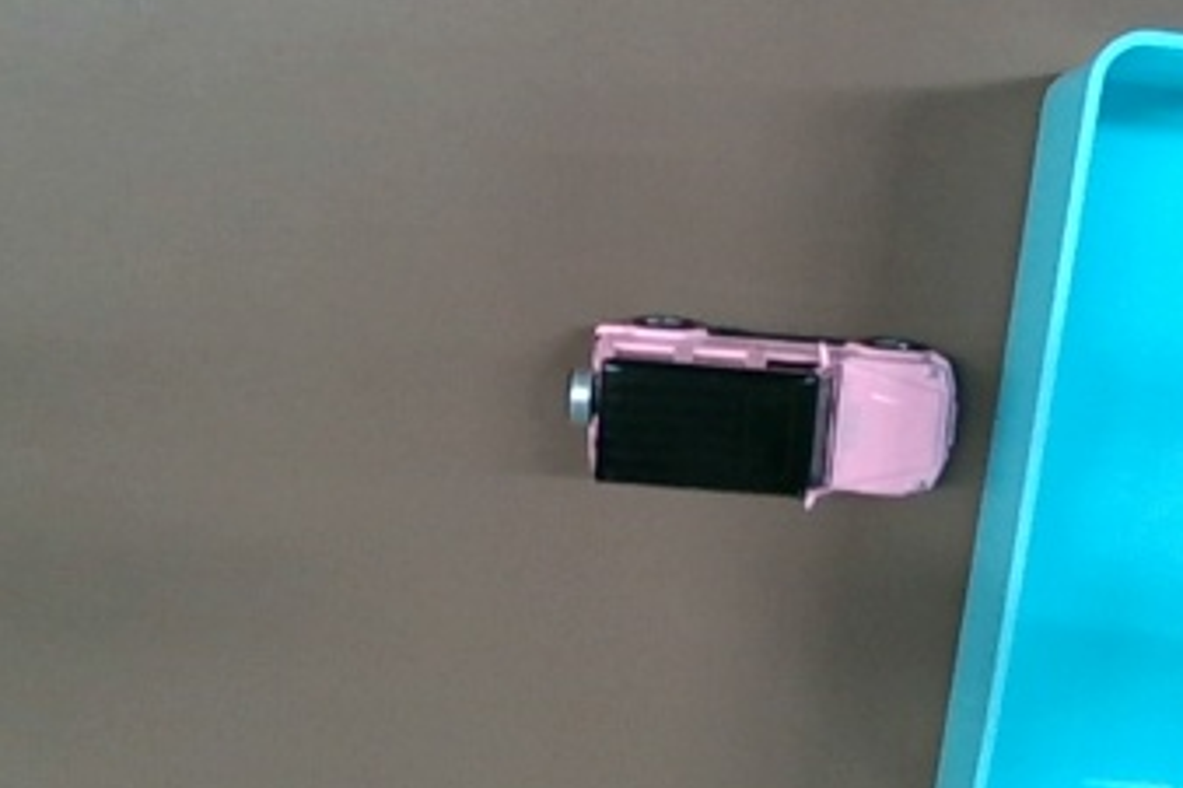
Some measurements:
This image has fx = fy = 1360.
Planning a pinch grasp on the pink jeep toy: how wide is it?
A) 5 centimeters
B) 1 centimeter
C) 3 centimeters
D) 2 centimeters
A)

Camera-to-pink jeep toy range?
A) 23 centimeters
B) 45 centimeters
B)

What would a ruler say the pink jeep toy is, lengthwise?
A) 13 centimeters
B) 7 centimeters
A)

